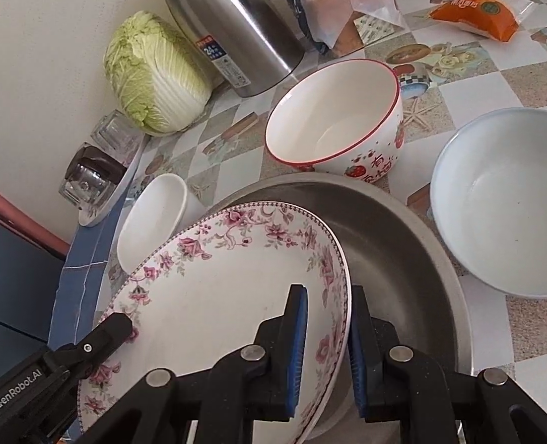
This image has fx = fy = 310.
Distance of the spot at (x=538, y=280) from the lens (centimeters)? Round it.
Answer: About 12 cm
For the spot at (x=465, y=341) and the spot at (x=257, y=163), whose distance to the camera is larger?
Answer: The spot at (x=257, y=163)
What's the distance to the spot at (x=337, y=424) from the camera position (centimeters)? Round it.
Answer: About 14 cm
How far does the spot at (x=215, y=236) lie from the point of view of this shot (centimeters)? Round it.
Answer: About 21 cm
